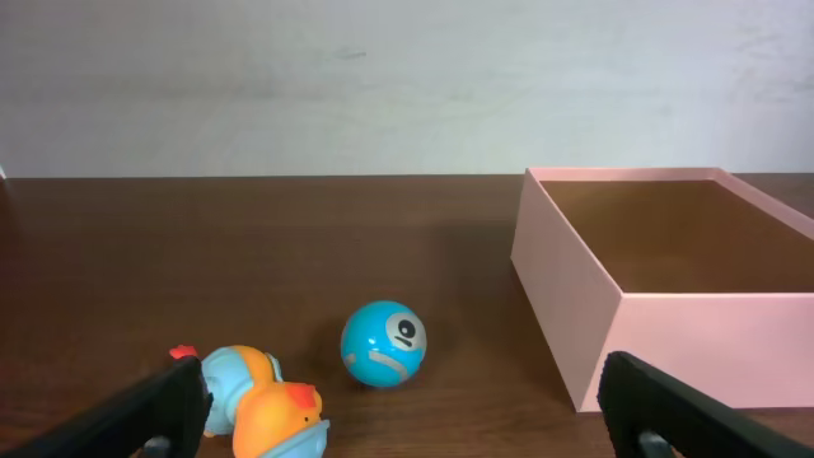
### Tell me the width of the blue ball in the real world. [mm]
Best guess: 56mm.

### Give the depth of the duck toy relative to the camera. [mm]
Roughly 220mm.

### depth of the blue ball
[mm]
It's 259mm away.

